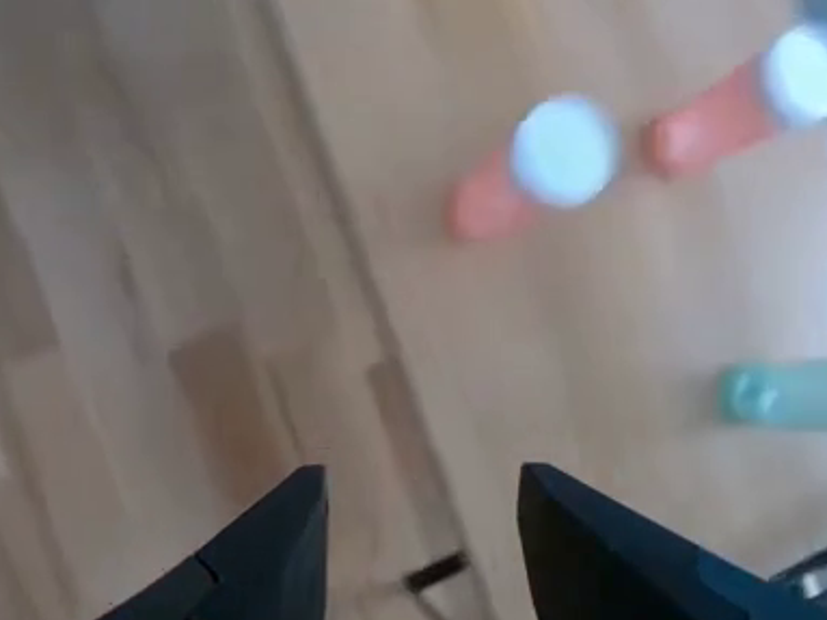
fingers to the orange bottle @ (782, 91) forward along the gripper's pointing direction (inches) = 4
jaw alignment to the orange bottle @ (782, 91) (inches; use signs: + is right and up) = 4, 2
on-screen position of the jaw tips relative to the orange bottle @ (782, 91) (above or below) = below
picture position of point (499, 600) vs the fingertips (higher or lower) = lower
